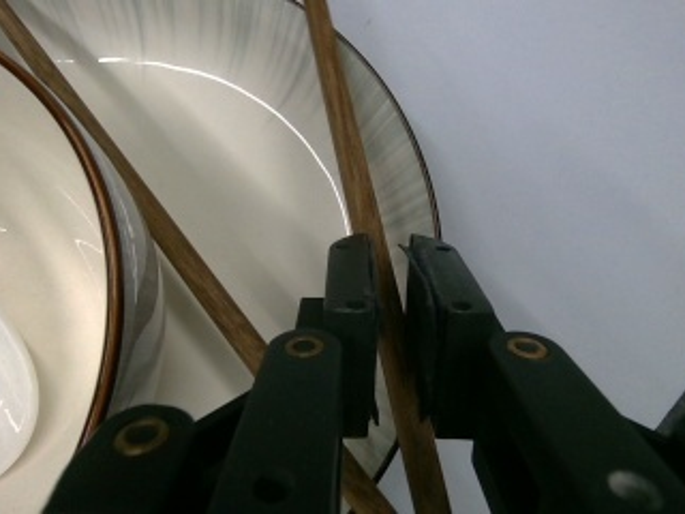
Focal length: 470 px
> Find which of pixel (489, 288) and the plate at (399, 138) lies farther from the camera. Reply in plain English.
That's pixel (489, 288).
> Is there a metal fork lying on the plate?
No, there's no fork in view.
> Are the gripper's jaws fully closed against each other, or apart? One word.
Apart
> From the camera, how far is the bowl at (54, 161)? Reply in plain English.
Roughly 4.3 inches from the viewpoint.
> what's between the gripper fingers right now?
a wooden chopstick
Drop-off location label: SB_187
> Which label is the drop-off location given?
The drop-off location is labelled SB_187.
